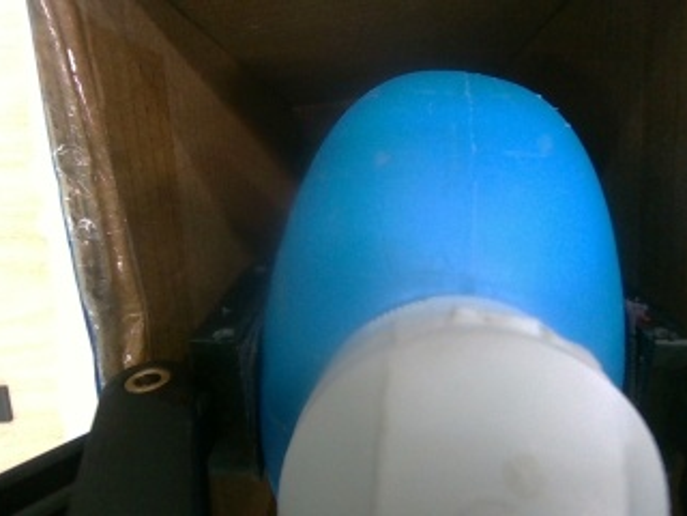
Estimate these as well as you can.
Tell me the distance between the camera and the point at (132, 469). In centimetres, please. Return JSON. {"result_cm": 5.6}
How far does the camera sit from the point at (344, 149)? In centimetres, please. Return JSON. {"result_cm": 8.0}
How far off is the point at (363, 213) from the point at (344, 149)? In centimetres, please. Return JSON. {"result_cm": 1.4}
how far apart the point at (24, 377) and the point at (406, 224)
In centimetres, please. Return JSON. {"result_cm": 28.6}
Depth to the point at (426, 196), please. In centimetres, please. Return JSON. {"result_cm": 7.2}
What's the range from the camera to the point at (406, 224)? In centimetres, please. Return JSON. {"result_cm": 7.1}
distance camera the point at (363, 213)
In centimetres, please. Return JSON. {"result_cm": 7.3}
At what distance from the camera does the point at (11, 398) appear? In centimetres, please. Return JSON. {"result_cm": 27.6}
